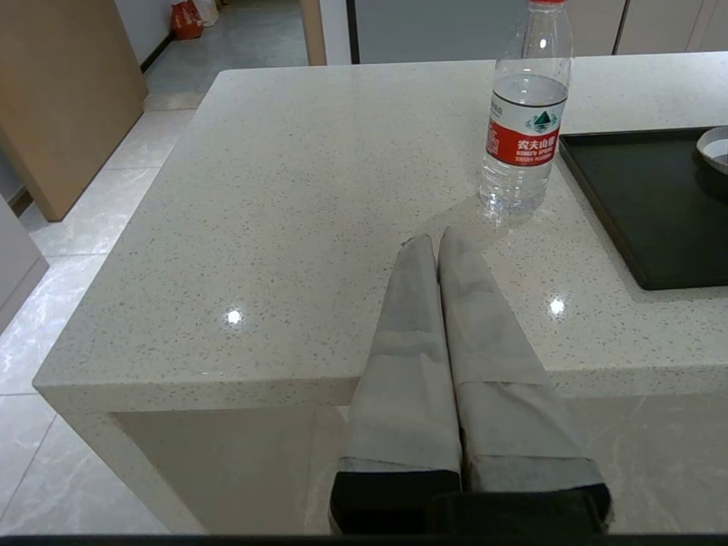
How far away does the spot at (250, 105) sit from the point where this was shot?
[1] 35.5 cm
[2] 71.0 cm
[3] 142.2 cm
[2]

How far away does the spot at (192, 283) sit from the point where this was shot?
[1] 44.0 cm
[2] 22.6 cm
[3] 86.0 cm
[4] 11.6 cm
[1]

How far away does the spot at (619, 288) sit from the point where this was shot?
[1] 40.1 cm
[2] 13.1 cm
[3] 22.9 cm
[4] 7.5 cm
[1]

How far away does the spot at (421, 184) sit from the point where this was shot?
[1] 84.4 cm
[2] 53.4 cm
[2]

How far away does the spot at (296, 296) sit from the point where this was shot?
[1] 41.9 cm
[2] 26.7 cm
[1]

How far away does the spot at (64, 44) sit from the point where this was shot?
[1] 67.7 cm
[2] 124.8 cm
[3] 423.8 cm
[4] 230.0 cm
[4]

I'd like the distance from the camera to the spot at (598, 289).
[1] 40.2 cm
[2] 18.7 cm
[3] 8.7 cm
[1]

